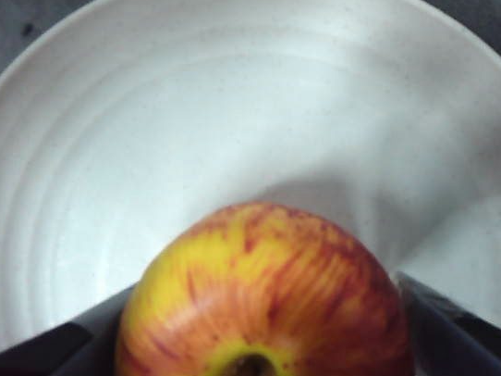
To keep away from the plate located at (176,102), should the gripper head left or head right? right
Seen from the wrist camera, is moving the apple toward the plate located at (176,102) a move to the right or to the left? left
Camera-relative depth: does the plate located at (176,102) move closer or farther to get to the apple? closer
